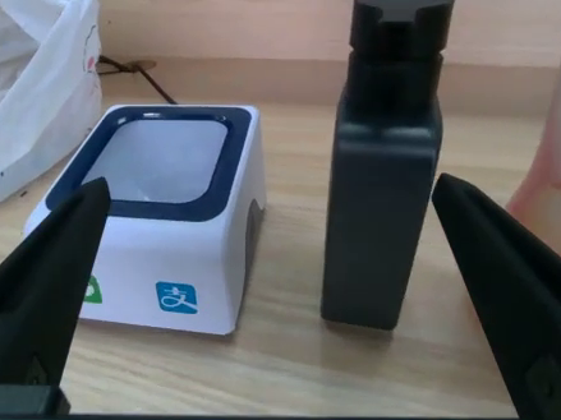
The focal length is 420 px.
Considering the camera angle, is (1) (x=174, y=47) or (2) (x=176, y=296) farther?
(1) (x=174, y=47)

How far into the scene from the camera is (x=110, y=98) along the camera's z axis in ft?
1.439

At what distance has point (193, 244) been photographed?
163mm

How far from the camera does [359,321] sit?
0.644 ft

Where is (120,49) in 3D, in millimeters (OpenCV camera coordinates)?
(-220, -222, 554)

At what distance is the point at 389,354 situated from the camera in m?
0.195

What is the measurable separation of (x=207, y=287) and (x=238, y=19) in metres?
0.422

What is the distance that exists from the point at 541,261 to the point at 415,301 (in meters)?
0.131

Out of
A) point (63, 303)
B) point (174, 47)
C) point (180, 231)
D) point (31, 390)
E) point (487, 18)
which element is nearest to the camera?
point (31, 390)

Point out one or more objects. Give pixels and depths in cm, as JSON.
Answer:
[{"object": "black cap", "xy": [399, 26], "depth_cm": 11.8}]

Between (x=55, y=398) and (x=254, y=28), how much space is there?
0.511 meters

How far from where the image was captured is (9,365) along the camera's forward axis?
0.065 meters

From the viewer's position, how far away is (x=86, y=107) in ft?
1.088

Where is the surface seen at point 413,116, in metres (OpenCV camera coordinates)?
(0.042, -0.030, 0.136)

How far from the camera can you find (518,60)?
45.9 cm

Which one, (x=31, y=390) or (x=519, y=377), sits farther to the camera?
(x=519, y=377)

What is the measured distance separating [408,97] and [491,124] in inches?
10.49

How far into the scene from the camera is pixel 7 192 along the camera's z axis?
28.7cm
